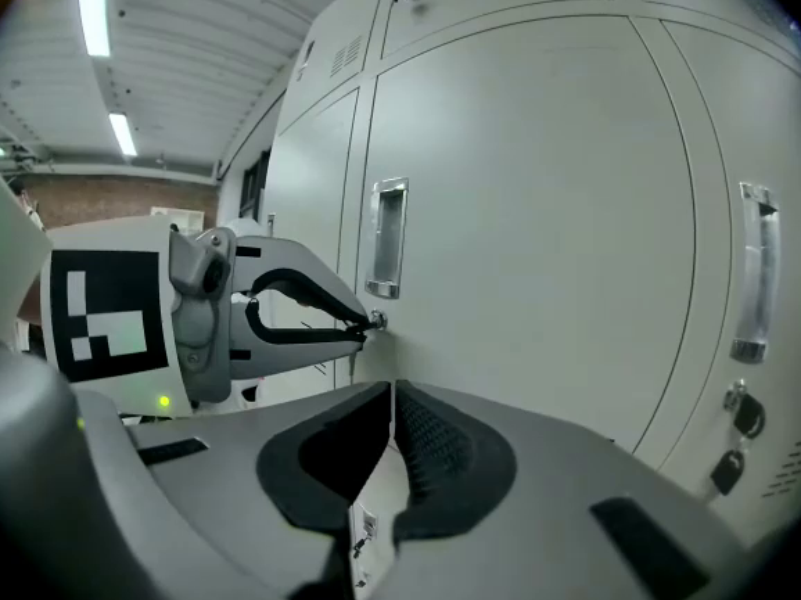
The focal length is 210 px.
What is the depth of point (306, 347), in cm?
13.6
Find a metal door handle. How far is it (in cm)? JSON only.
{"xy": [390, 193], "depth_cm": 18.5}
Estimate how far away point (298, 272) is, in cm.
14.0
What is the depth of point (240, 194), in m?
3.222
